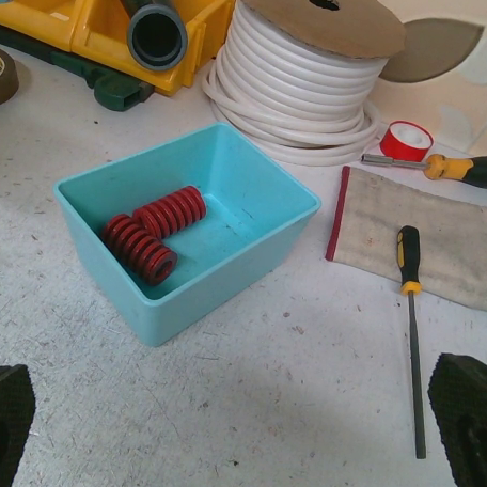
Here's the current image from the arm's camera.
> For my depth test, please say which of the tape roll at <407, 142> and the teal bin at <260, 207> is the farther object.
the tape roll
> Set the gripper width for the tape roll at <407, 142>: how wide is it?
0.046 m
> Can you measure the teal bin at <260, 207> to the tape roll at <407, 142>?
0.220 m
